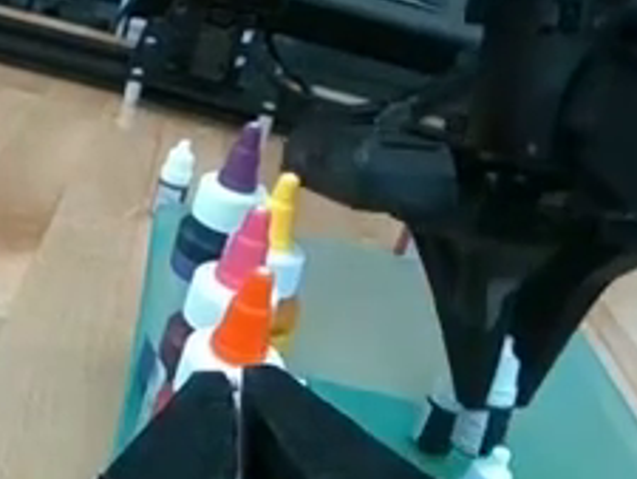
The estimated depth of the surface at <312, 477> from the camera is 7.7 cm.
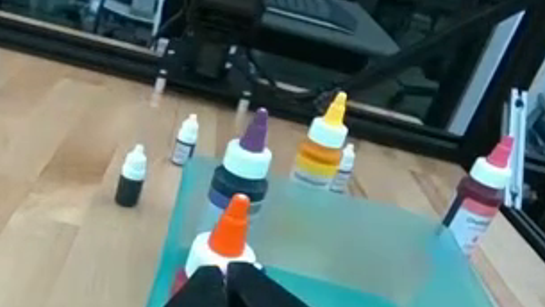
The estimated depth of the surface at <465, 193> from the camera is 49.3 cm.
